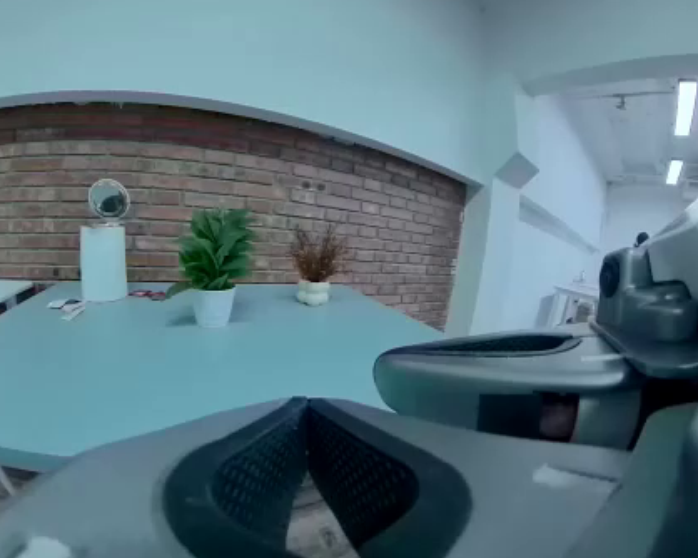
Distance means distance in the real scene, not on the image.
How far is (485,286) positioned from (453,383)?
65.71 inches

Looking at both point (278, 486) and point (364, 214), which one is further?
point (364, 214)

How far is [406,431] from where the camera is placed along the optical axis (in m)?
0.078

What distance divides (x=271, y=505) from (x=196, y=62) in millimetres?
1038

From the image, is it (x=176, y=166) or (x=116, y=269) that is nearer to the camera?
(x=116, y=269)

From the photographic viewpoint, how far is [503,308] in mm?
1720

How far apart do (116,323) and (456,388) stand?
636 mm

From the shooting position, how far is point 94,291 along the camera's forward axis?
46.6cm

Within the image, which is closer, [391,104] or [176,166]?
[176,166]

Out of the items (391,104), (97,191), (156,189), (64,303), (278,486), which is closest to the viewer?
(278,486)

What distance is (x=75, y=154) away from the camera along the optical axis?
0.499m

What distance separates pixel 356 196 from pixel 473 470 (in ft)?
3.832

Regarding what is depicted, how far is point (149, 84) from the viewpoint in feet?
1.666

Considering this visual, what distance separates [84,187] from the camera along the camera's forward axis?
0.543m

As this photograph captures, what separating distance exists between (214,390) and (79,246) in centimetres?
82.5

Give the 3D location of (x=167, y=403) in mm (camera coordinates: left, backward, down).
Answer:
(231, -257, 168)

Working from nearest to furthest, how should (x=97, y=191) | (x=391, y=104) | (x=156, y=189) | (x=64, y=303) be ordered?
(x=64, y=303) < (x=97, y=191) < (x=156, y=189) < (x=391, y=104)

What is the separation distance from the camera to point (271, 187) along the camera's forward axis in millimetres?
924

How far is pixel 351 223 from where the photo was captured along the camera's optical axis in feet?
3.792

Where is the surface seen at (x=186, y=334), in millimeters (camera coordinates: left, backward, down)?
(331, -443, 118)

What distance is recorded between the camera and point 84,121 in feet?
1.593

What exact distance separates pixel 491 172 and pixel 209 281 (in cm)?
164.7

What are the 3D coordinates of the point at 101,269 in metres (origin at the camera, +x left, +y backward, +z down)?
(0.648, -0.472, -0.025)
